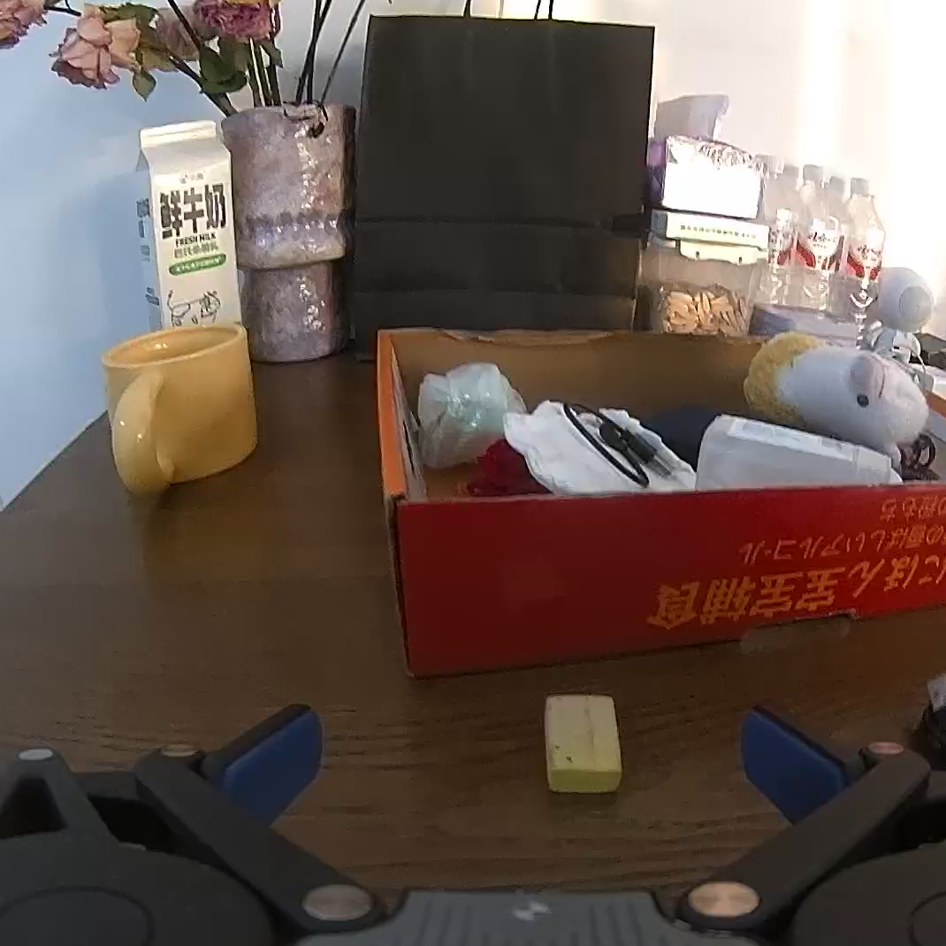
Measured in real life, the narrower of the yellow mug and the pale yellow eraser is the pale yellow eraser.
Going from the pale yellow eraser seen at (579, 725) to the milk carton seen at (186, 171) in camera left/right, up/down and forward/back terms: 29 cm to the left, 36 cm up and 21 cm forward.
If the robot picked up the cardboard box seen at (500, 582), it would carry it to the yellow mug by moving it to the left in the frame.
